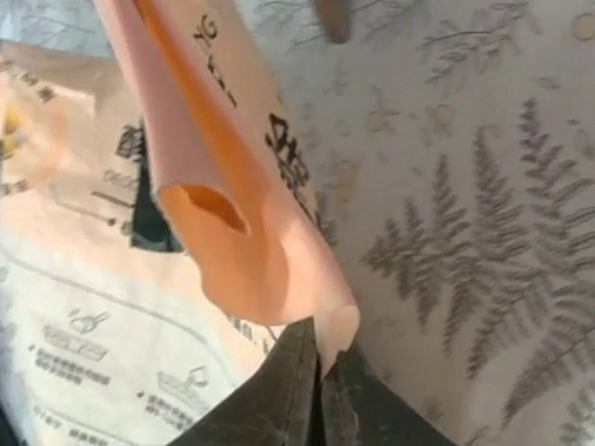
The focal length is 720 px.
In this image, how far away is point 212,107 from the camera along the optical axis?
0.138 m

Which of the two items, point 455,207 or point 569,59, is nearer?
point 569,59

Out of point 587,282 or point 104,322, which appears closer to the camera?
point 587,282

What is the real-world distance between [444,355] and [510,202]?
0.058 m

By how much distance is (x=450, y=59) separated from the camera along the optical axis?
24.5 centimetres

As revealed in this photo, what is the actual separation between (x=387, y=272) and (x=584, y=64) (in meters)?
0.100

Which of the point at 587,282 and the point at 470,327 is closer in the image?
the point at 587,282

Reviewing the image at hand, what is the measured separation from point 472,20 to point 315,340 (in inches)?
6.02

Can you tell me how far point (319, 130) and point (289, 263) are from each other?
17.1 cm

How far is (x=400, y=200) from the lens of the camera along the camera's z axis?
261 millimetres

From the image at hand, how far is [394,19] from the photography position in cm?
26.6

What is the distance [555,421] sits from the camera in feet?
0.686

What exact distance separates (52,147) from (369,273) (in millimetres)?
121

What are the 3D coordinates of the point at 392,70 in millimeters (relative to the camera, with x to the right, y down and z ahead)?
(35, -56, 266)

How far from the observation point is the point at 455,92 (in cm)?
24.2

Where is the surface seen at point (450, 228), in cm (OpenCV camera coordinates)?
(5.2, 0.2, 24.3)

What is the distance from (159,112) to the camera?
132mm

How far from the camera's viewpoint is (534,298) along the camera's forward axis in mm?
216

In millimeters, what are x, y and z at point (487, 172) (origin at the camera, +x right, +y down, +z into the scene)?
(62, -16, 232)

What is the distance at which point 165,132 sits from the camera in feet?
0.430

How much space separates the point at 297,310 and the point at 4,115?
0.536ft

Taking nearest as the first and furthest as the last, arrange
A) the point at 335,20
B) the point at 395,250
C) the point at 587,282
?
the point at 587,282, the point at 335,20, the point at 395,250

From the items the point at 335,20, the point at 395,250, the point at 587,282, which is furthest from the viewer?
the point at 395,250
